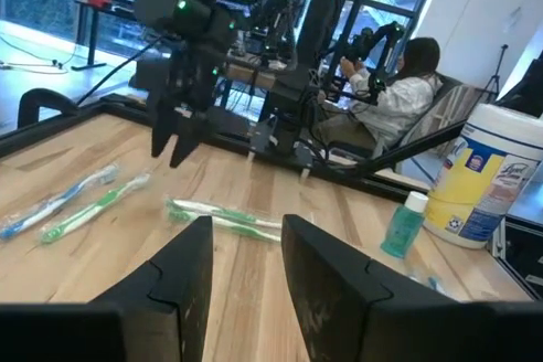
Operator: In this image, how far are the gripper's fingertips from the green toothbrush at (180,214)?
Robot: Around 338 millimetres.
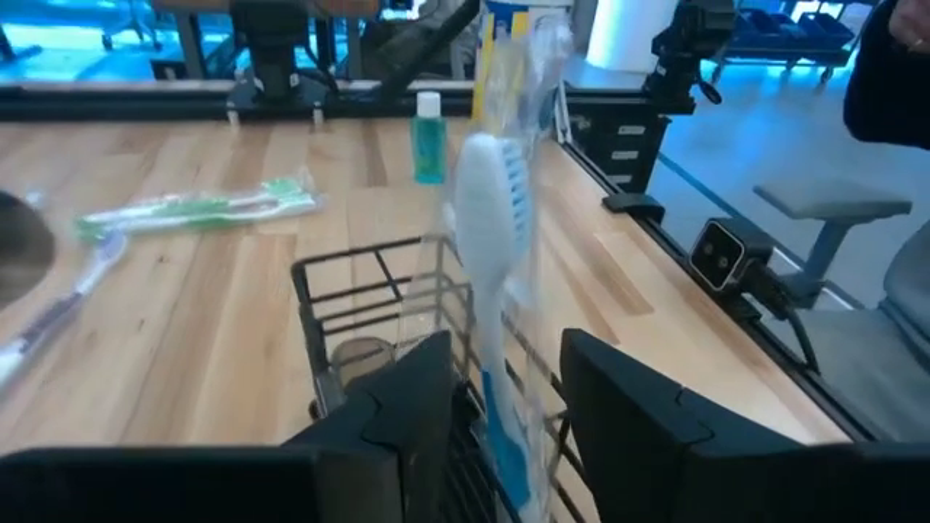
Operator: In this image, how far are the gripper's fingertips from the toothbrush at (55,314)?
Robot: Around 342 millimetres.
